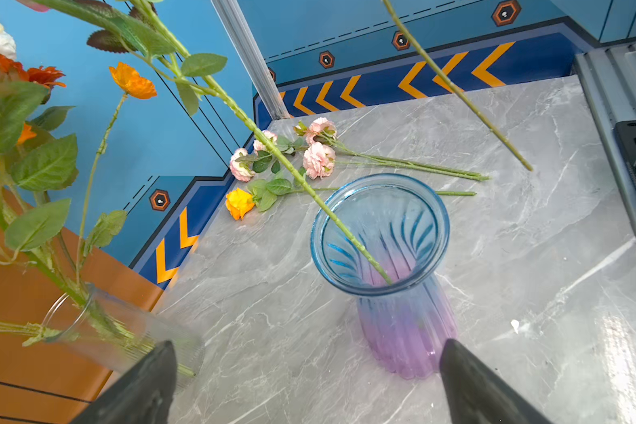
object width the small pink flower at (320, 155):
6.8 cm
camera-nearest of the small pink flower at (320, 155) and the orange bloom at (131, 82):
the orange bloom
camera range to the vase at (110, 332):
34.7 cm
